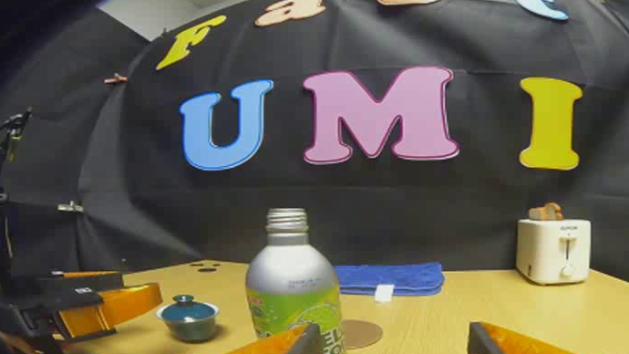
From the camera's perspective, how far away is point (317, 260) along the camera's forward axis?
174 millimetres

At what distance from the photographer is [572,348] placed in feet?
0.533

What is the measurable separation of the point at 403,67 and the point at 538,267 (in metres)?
0.591

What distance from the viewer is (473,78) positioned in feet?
1.893

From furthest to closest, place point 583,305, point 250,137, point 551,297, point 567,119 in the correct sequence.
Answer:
point 250,137 > point 567,119 > point 551,297 > point 583,305

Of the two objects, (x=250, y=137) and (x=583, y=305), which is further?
(x=250, y=137)

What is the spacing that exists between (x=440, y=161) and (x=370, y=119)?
19.7cm

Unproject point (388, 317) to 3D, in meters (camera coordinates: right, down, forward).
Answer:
(0.102, 0.234, 0.373)

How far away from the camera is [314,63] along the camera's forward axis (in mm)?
709

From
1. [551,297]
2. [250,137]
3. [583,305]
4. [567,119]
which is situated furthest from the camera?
[250,137]

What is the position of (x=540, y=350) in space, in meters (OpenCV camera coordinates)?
(0.088, 0.079, 0.070)

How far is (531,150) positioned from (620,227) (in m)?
0.335

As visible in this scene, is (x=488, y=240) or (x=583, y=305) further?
(x=488, y=240)

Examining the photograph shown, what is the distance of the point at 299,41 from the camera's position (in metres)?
0.726

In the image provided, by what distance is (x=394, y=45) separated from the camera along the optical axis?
643 mm

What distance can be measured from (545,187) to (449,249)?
29.5 cm

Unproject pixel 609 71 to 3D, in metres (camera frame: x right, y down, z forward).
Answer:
(0.733, -0.391, 0.426)

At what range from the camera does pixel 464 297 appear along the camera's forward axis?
0.416 metres

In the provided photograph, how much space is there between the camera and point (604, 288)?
287mm

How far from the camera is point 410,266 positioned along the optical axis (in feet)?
2.012

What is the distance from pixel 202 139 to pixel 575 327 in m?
0.907

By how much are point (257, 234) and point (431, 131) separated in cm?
54.1

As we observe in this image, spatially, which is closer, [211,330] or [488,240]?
[211,330]
